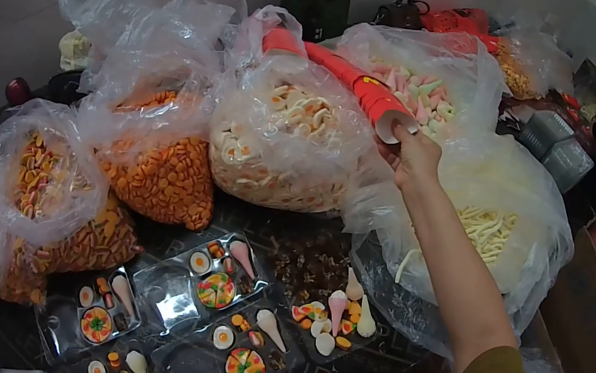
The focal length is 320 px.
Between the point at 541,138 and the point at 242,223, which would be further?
the point at 541,138

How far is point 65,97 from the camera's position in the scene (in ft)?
1.817

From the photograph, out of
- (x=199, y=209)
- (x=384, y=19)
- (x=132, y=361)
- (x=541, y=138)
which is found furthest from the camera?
(x=384, y=19)

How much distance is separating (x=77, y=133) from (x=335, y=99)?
38.8 cm

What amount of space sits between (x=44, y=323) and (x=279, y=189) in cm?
47.5

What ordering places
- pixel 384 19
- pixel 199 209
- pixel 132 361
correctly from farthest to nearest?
pixel 384 19 → pixel 199 209 → pixel 132 361

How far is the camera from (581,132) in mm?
927

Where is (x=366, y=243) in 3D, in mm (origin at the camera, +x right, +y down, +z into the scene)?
(118, 97, 524)

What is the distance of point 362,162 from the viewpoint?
1.771 feet

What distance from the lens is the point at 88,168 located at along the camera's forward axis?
0.342 meters

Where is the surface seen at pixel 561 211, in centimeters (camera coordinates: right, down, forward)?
(55.6, 3.2, 48.9)

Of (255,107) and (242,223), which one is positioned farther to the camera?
(242,223)

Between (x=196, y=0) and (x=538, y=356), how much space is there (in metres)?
1.264

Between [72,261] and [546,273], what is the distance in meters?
0.851

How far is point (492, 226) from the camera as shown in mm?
482

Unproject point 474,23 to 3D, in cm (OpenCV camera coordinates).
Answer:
(71.5, -69.7, 101.8)

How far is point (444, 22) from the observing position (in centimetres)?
101.8

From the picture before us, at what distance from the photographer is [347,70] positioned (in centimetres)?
49.2

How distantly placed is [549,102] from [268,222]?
51.59 inches

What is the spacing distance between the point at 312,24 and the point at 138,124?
24.95 inches

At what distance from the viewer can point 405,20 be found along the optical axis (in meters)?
0.994

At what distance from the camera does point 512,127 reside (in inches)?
32.62

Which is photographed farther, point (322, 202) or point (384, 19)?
point (384, 19)
